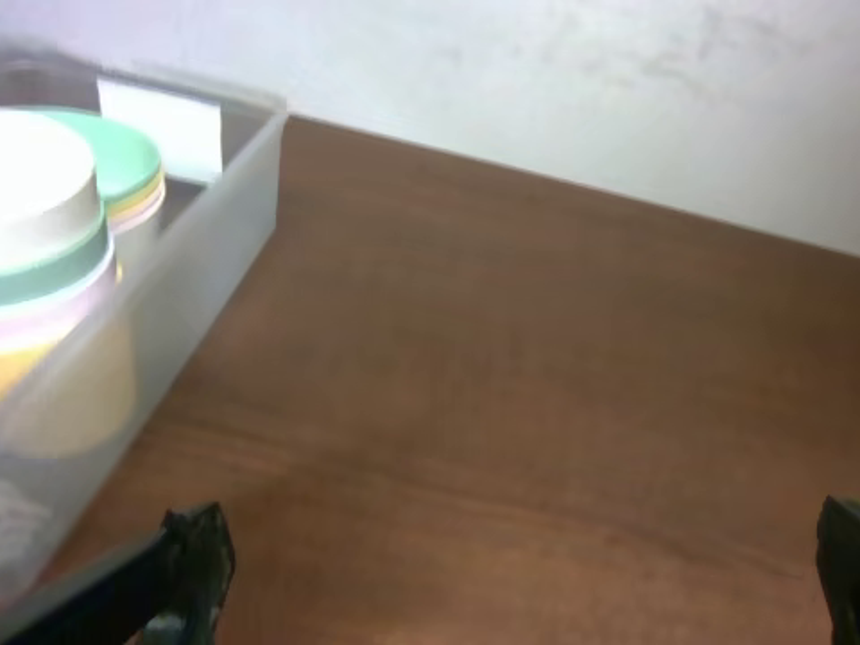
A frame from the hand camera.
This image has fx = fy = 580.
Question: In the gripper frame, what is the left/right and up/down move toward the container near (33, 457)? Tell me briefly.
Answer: You'd move 16.8 centimetres left and 5.7 centimetres down.

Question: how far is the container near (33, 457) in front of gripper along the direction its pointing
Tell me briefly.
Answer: Close to 9.1 centimetres.

